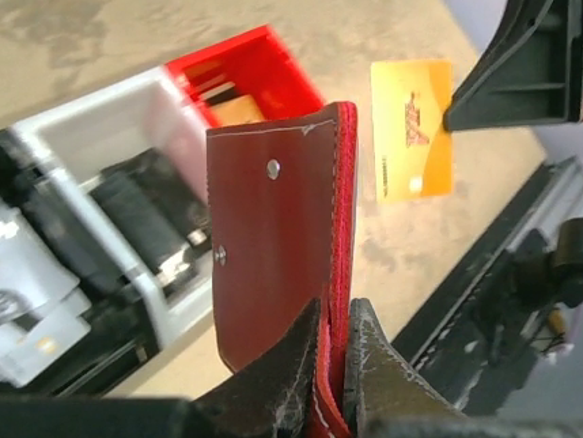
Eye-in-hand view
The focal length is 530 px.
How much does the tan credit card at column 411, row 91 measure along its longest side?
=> 0.083 meters
